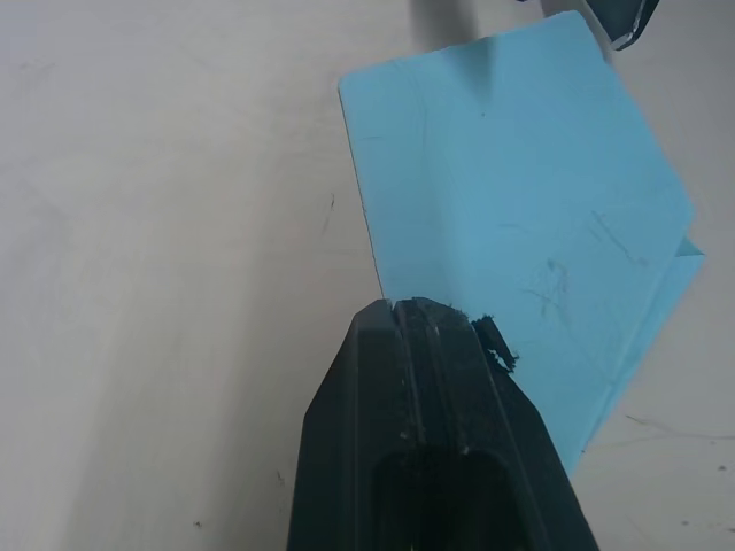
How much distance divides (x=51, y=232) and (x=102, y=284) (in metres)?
0.03

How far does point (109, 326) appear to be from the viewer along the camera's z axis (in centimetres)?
11.7

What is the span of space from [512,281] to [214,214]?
0.271ft

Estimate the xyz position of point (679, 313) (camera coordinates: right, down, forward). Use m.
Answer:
(0.074, 0.009, 0.106)

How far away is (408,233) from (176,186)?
74mm

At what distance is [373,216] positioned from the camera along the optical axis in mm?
111

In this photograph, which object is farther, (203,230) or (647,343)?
(203,230)

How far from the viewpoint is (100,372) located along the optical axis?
0.11 meters

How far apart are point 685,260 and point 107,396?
139 millimetres

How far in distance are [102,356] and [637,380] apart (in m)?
0.13

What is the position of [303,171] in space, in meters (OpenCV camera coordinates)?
(-0.019, -0.030, 0.131)

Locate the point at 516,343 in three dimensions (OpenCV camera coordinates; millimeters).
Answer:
(30, 14, 92)

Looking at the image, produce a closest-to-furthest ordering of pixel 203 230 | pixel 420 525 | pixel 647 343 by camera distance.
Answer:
1. pixel 420 525
2. pixel 647 343
3. pixel 203 230

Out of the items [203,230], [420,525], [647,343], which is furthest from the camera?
[203,230]

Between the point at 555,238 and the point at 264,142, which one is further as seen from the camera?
the point at 264,142

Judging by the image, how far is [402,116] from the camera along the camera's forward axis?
4.71 inches

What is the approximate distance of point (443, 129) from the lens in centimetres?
11.7

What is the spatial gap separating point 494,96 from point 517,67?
1.2 cm

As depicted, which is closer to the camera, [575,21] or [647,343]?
[647,343]

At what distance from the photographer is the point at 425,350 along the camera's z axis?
69mm

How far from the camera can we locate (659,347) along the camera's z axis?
0.10 meters

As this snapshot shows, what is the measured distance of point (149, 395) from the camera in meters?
0.11

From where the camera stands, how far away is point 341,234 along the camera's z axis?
0.12 meters
